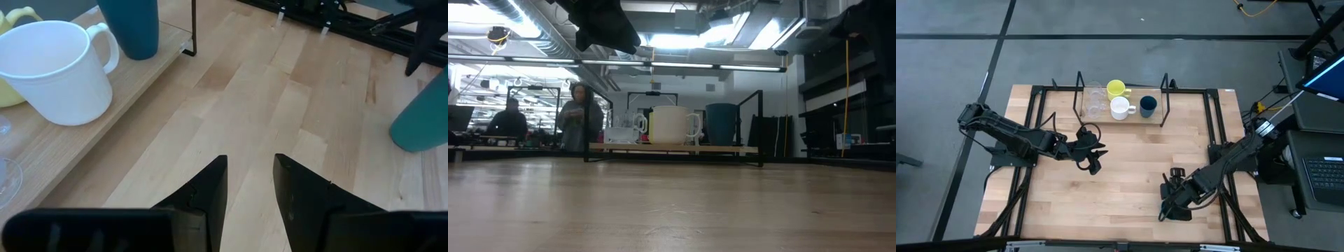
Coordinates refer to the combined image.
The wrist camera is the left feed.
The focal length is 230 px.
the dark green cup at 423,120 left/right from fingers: 26.4 cm to the right
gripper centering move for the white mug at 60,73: 16.6 cm to the left and 3.2 cm up
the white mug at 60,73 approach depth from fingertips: 11.8 cm
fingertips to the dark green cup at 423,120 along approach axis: 20.1 cm
